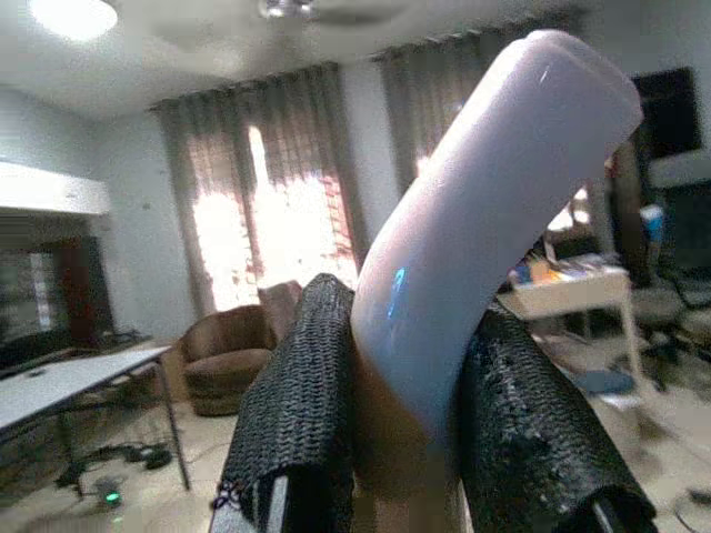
Query: What's the camera depth reading for the dustpan handle at pixel (x=489, y=222)?
Result: About 72 mm
Query: Give the depth of the spot at (x=427, y=297) relative to the camera.
Result: About 71 mm
Query: Can you measure the spot at (x=536, y=159) to the dustpan handle at pixel (x=489, y=222)?
Result: About 13 mm
